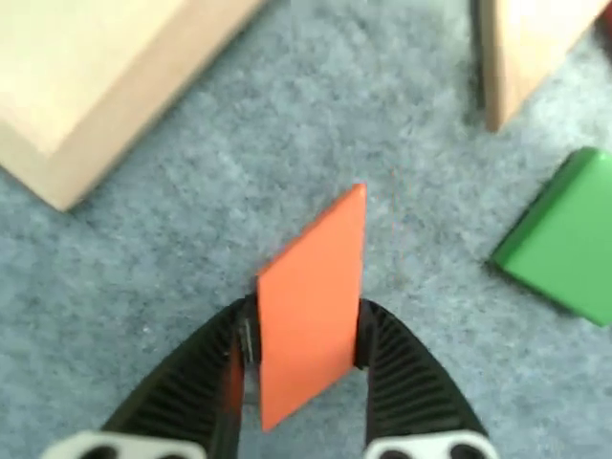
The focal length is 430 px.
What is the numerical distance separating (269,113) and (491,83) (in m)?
0.050

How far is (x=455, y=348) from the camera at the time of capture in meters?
0.125

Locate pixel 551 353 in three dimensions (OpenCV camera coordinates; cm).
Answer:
(6.8, 3.6, 12.7)

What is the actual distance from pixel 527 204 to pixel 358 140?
4.7cm

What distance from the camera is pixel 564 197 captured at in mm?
101

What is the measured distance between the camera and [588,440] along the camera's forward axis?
0.140 metres

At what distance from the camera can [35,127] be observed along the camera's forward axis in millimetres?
93

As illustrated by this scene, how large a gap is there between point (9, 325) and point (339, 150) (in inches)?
4.03

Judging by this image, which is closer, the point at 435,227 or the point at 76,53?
the point at 76,53

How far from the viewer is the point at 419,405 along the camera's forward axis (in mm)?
83

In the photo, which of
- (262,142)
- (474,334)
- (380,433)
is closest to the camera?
(380,433)

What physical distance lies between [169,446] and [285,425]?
72 mm

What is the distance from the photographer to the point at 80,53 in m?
0.092

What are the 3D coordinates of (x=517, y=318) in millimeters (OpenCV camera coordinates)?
(57, 25, 122)

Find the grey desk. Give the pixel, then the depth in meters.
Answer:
(191, 239), 0.112 meters

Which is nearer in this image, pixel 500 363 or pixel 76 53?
pixel 76 53

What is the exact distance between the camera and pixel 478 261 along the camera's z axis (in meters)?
0.116

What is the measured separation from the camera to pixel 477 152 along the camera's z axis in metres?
0.106

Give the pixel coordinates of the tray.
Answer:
(86, 115)
